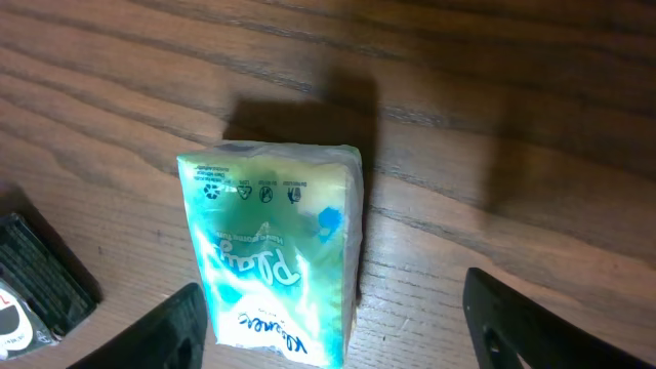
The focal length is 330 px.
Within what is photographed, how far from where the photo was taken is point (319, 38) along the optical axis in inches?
3.90

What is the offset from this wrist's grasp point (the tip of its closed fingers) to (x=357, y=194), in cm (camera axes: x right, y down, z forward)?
(1.0, -3.2, 0.4)

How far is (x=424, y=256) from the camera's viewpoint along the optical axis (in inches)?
4.73

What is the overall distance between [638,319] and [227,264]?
137 mm

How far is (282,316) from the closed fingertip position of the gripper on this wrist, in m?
0.017

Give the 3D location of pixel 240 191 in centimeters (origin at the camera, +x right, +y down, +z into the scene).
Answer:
(-2.3, 0.2, 9.1)

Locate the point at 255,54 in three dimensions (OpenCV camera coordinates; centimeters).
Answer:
(-2.2, -4.1, 10.5)

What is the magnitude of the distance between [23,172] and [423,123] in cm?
17.5

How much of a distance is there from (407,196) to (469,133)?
2.8 centimetres

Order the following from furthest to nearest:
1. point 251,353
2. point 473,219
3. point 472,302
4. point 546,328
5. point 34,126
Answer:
point 251,353 → point 34,126 → point 473,219 → point 472,302 → point 546,328

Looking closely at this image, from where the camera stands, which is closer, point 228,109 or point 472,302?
point 472,302

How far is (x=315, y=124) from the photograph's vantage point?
11.0 centimetres

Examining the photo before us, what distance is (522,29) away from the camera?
0.087 meters

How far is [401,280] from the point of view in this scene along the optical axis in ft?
0.414

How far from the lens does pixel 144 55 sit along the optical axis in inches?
4.48

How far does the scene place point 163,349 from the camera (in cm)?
7.2

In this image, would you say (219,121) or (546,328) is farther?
(219,121)

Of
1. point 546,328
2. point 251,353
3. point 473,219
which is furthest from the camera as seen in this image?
point 251,353

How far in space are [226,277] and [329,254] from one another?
3.4 centimetres

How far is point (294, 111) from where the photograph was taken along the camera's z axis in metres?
0.110

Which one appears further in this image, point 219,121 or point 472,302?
point 219,121

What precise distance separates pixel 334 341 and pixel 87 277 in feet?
0.457

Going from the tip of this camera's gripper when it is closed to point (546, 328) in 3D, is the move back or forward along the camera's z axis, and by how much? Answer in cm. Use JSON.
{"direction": "back", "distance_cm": 3.3}

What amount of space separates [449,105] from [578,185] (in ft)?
0.150

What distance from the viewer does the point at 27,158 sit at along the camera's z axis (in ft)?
0.477

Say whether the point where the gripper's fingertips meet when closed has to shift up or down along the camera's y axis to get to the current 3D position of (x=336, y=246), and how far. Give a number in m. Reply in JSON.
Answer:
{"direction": "up", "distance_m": 0.018}

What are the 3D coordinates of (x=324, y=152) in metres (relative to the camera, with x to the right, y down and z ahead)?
(0.000, -0.009, 0.100)
